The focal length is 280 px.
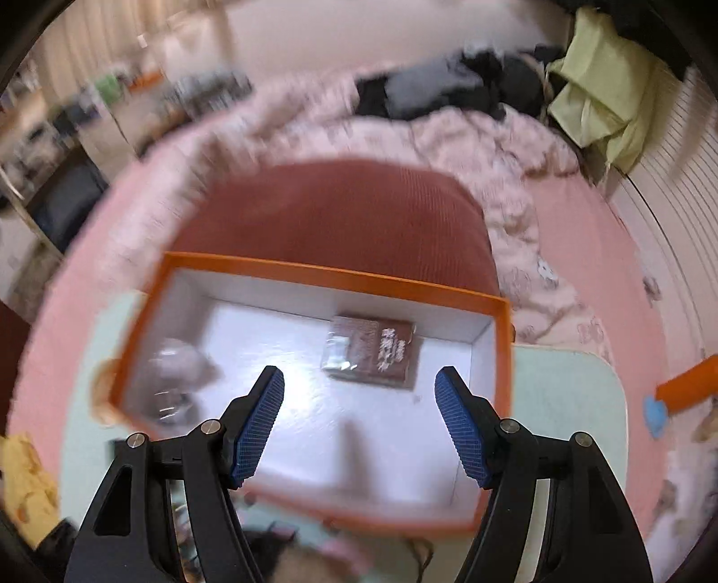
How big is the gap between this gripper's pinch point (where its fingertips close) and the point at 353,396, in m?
0.055

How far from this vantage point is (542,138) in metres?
0.498

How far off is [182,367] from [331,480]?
0.427ft

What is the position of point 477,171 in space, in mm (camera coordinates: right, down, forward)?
(221, -239, 438)

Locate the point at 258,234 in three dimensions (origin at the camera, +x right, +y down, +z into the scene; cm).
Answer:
(-8.1, -5.5, 21.4)

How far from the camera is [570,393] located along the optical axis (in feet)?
0.538

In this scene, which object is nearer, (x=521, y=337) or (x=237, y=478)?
(x=237, y=478)

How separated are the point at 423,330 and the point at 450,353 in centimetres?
2.7

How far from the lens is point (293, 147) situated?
0.561m

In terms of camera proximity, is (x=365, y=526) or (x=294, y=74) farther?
(x=294, y=74)

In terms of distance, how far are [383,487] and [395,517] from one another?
0.040m

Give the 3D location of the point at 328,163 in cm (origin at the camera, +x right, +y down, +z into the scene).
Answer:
(-3.0, -14.3, 26.2)

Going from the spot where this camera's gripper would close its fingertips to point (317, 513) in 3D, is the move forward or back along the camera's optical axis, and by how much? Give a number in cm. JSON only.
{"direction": "back", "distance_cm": 3.4}

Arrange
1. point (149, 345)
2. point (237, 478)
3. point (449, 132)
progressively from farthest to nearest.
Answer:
point (449, 132), point (149, 345), point (237, 478)

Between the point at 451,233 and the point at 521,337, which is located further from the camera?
the point at 521,337

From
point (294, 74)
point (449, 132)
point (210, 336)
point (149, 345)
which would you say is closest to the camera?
point (149, 345)

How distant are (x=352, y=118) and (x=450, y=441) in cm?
78.6

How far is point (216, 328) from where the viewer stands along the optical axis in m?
0.207

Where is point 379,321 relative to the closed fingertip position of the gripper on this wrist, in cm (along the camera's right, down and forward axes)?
(1.3, -2.3, 5.1)

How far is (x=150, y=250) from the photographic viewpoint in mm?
267

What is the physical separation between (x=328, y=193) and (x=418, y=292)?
13.1cm

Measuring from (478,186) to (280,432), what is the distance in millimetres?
450

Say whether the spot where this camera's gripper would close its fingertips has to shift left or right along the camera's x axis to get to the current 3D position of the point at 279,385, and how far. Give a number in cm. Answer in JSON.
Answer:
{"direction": "left", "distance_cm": 3.3}

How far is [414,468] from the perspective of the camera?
150mm

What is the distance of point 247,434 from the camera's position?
0.237ft

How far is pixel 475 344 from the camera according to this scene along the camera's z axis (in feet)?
0.579

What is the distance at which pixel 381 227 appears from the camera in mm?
204
